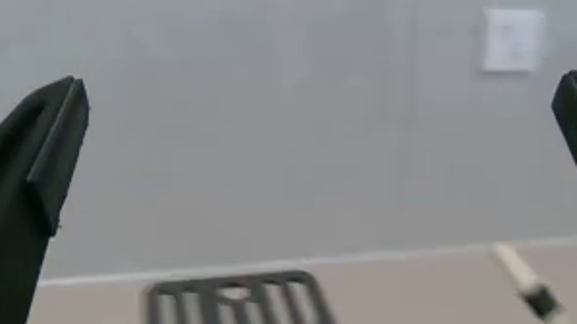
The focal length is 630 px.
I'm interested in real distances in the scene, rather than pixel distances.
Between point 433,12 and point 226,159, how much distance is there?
0.33 m

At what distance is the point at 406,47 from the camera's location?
0.83 metres

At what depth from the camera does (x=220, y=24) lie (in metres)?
0.75

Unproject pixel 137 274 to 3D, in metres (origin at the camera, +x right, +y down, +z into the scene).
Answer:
(-0.191, 0.143, 0.811)

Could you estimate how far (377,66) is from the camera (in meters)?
0.83

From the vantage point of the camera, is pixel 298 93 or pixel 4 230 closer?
pixel 4 230

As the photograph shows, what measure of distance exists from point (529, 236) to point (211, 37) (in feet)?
1.89

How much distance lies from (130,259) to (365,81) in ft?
1.24

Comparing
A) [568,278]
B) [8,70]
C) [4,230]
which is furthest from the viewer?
[568,278]

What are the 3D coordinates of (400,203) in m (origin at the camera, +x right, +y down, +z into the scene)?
(0.157, 0.058, 0.896)

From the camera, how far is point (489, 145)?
912 millimetres

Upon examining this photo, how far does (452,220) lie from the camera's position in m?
0.93

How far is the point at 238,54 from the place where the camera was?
769 millimetres

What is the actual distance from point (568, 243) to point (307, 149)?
0.46 m

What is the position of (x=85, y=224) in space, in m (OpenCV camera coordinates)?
(-0.247, 0.076, 0.774)

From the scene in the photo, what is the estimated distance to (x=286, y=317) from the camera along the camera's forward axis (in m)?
0.39

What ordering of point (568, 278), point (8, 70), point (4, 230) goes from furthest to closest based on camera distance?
point (568, 278)
point (8, 70)
point (4, 230)

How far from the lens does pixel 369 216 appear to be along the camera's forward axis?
888mm

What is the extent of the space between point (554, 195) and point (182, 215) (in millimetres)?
565

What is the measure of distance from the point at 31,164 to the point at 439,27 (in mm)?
789

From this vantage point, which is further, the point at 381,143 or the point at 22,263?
the point at 381,143

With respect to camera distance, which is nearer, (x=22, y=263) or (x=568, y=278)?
(x=22, y=263)

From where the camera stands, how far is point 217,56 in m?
0.76
